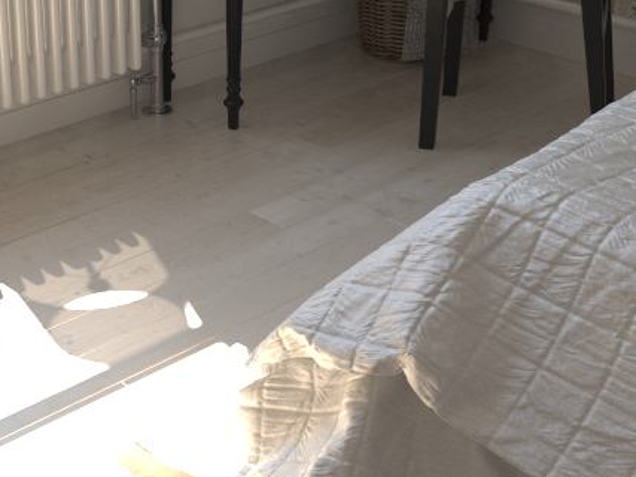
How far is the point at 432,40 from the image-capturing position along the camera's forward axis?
120 inches

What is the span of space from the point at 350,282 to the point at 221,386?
0.39 m

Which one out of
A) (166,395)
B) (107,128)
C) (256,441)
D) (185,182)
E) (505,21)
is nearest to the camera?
(256,441)

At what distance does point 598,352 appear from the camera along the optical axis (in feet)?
5.53

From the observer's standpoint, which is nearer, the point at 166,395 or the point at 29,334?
the point at 166,395

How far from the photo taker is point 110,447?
2.07 metres

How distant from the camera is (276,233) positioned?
2.76 metres

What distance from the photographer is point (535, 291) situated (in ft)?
5.73

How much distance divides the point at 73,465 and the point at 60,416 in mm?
135

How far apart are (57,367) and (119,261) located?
1.31 feet

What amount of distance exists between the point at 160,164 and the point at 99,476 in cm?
118

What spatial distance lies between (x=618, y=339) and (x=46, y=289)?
122cm

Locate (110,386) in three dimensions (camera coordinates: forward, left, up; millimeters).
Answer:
(2224, 352, -252)

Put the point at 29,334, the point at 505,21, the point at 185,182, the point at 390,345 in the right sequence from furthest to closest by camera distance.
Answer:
the point at 505,21 > the point at 185,182 > the point at 29,334 > the point at 390,345

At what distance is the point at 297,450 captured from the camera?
6.10ft

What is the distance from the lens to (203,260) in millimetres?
2640

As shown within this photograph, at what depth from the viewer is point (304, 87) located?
354 centimetres

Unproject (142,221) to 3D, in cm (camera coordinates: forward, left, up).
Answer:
(278, 37, 4)

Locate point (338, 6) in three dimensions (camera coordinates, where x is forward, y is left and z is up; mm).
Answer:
(3862, -60, 681)

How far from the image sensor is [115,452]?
2060 millimetres

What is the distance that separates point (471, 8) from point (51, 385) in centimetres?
185

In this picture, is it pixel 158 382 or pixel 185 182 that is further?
pixel 185 182

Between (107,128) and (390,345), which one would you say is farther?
(107,128)
